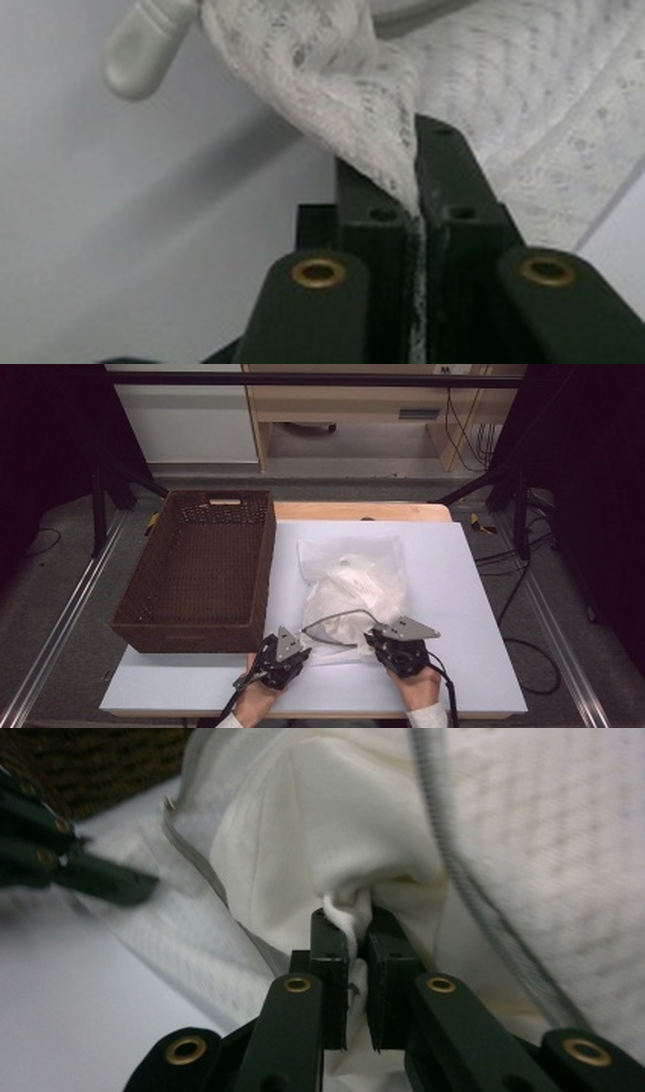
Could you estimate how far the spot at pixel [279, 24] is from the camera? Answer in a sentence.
Relative to the camera, the spot at pixel [279, 24] sits at a depth of 9.1 cm.
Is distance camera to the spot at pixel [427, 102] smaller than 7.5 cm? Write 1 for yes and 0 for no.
0
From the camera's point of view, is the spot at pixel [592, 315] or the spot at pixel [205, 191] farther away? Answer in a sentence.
Between the spot at pixel [205, 191] and the spot at pixel [592, 315], the one lying at greater depth is the spot at pixel [205, 191].
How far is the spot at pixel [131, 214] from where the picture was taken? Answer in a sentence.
The range from the camera to the spot at pixel [131, 214] is 11.4 cm.
